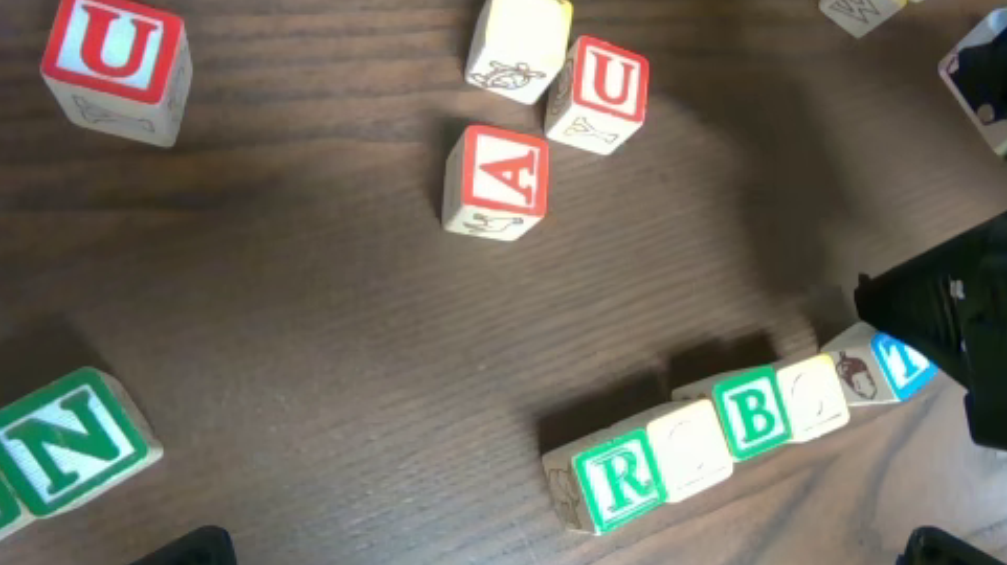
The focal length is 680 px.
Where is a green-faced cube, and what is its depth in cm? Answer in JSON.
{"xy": [65, 442], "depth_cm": 17.3}
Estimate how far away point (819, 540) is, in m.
0.297
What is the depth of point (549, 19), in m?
0.251
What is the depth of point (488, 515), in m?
0.243
